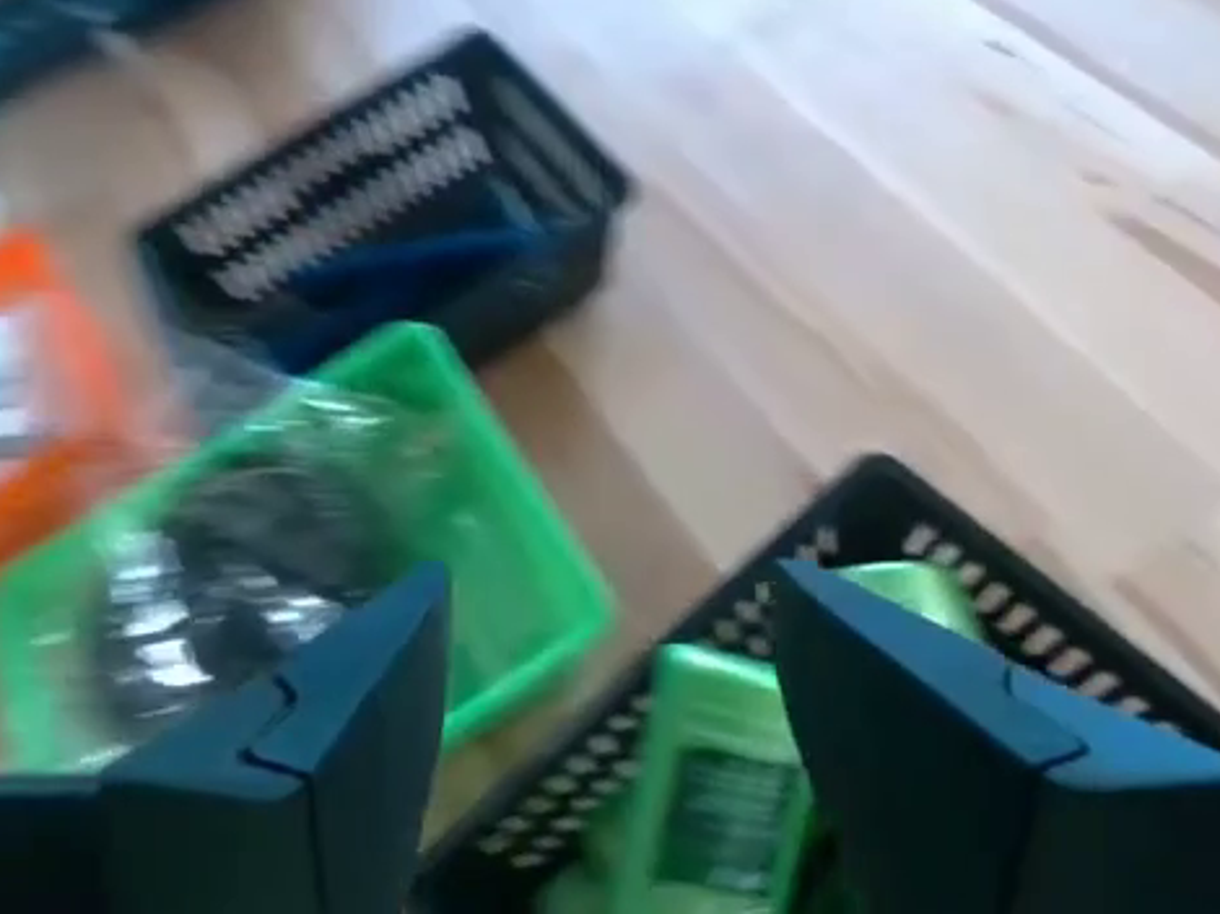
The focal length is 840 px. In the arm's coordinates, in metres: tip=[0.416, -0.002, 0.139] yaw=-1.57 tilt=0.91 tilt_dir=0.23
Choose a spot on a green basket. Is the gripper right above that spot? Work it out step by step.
Green basket: at (27, 611)
Where the gripper would land: (696, 718)
Offset right in the picture ≈ -0.192 m
Offset up in the picture ≈ 0.040 m
Picture right, in the arm's axes = (cos(yaw), sin(yaw)) = (cos(-1.57), sin(-1.57)) = (0.001, -1.000)
Picture up, in the arm's axes = (-sin(yaw), cos(yaw)) = (1.000, 0.001)
Move = offset right × picture right + offset up × picture up = -0.192 × (0.001, -1.000) + 0.040 × (1.000, 0.001) = (0.040, 0.192) m
Goal = tip + move = (0.416, -0.002) + (0.040, 0.192) = (0.456, 0.190) m
Distance to move = √(0.040² + 0.192²) = 0.196 m
Lined up (within 0.02 m)? 0.196 ≥ 0.02, so no
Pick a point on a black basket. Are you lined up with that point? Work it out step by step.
Black basket: at (427, 214)
Where the gripper would land: (696, 718)
Offset right in the picture ≈ -0.098 m
Offset up in the picture ≈ 0.215 m
Picture right, in the arm's axes = (cos(yaw), sin(yaw)) = (cos(-1.57), sin(-1.57)) = (0.001, -1.000)
Picture up, in the arm's axes = (-sin(yaw), cos(yaw)) = (1.000, 0.001)
Move = offset right × picture right + offset up × picture up = -0.098 × (0.001, -1.000) + 0.215 × (1.000, 0.001) = (0.215, 0.098) m
Goal = tip + move = (0.416, -0.002) + (0.215, 0.098) = (0.631, 0.096) m
Distance to move = √(0.215² + 0.098²) = 0.236 m
Lined up (within 0.02 m)? 0.236 ≥ 0.02, so no
